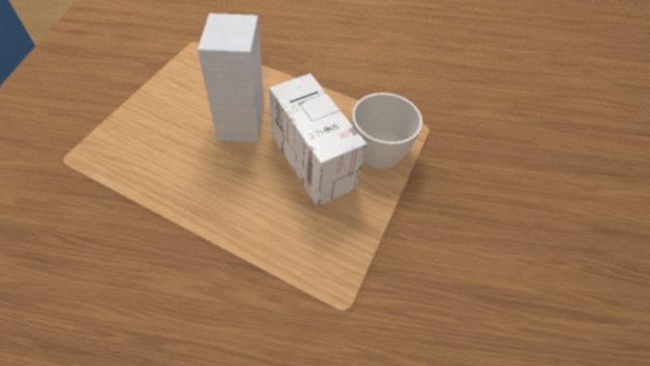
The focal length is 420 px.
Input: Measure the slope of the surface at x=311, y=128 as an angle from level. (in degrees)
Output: 0°.
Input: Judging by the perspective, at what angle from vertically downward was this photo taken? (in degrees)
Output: 34°.
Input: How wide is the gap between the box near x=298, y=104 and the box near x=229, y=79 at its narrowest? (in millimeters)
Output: 14 millimeters.
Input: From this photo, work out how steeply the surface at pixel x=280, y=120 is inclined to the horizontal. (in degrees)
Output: 90°.
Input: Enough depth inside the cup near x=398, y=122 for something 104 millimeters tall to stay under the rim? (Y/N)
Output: N.
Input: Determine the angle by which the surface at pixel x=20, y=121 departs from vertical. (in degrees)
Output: 90°.
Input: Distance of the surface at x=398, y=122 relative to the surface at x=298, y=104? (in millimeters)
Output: 133 millimeters.
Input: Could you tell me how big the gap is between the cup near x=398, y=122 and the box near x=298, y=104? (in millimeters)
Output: 15 millimeters.
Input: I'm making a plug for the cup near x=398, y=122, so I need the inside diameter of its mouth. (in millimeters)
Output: 70 millimeters.
